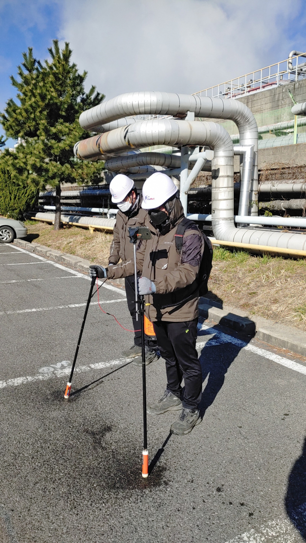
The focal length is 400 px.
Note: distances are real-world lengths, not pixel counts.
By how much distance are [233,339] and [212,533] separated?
10.4ft

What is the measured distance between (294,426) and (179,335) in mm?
1242

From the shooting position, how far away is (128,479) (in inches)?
109

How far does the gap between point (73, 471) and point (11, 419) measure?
98 centimetres

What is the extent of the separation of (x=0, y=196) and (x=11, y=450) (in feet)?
62.9

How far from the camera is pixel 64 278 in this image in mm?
9422

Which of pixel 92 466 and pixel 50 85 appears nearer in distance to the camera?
pixel 92 466

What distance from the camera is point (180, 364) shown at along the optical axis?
340cm

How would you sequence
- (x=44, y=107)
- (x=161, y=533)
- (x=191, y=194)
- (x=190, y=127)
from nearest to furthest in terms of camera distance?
(x=161, y=533) < (x=190, y=127) < (x=191, y=194) < (x=44, y=107)

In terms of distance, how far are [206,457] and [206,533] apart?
69 cm

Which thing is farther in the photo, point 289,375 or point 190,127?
point 190,127

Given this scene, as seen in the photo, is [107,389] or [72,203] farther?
[72,203]

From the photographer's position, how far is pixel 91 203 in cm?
2002

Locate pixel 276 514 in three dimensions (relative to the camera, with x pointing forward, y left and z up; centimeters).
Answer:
(246, -75, -148)

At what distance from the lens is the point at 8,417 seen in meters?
3.58

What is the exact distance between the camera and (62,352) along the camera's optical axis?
503 centimetres

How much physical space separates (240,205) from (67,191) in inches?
606

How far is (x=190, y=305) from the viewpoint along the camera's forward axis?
3273mm

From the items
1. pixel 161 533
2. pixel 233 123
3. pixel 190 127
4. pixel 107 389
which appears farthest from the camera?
pixel 233 123

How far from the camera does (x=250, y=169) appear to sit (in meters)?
10.3

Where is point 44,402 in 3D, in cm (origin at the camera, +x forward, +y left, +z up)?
(382, 103, -125)

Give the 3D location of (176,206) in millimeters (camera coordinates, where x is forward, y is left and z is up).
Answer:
(3221, -189, 520)

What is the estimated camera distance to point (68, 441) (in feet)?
10.5
